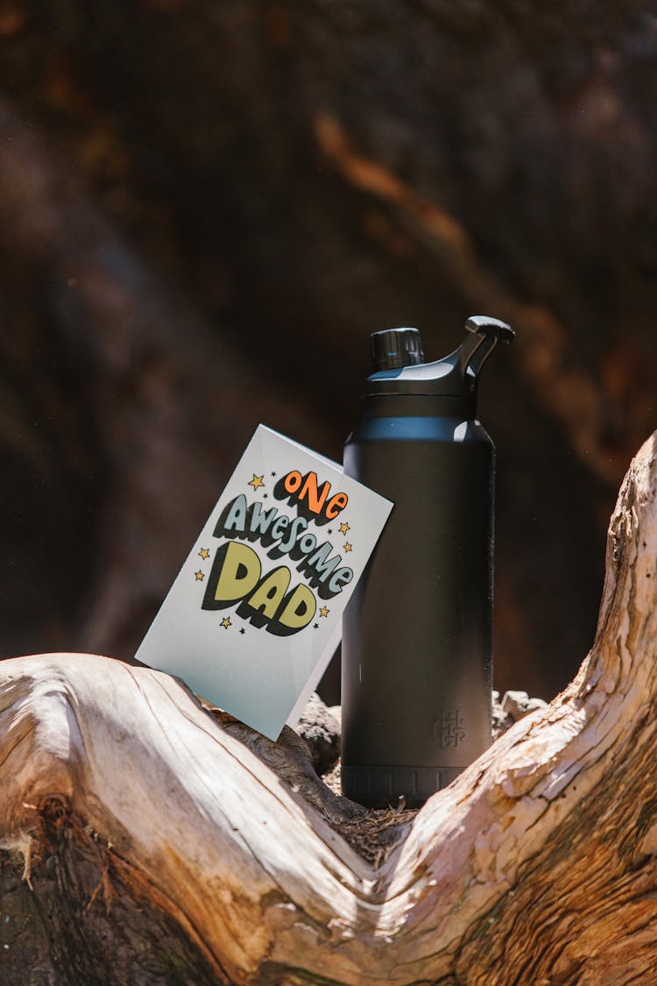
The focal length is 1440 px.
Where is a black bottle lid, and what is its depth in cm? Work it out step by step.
Position in the image: (438, 372)
Edges: (367, 379), (513, 337)
Size in the image = √((513 - 367)² + (379 - 337)²) = 152 px
True size ≈ 9.7 cm
Distance from the camera = focal length · true size / size in the image = 1440 · 9.7 / 152 = 91.9 cm
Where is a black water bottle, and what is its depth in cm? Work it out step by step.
Position in the image: (420, 572)
Edges: (409, 805), (468, 320)
Size in the image = √((468 - 409)² + (805 - 320)²) = 489 px
True size ≈ 30.7 cm
Distance from the camera = focal length · true size / size in the image = 1440 · 30.7 / 489 = 90.4 cm
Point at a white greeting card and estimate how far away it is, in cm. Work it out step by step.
Position in the image: (266, 585)
Edges: (219, 706), (322, 457)
Size in the image = √((322 - 219)² + (706 - 457)²) = 269 px
True size ≈ 16.9 cm
Distance from the camera = focal length · true size / size in the image = 1440 · 16.9 / 269 = 90.5 cm
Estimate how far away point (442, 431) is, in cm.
90.7
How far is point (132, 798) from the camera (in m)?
0.794
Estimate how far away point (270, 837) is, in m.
0.795
